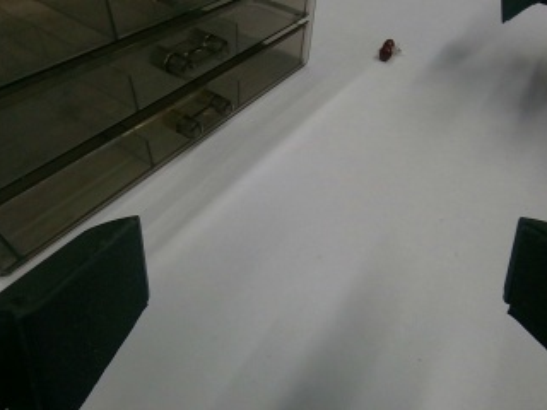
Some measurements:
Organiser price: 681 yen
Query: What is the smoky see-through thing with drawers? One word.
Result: Organiser
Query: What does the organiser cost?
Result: The organiser costs 681 yen.
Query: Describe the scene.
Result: A smoky, see-through plastic unit with drawers stands at the upper left of a plain white surface. A small dark red item lies on the surface near the top, and the dark gripper parts show at the edges of the view.
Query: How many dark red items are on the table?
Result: Just one.
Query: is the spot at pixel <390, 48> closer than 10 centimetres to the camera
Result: Nope.
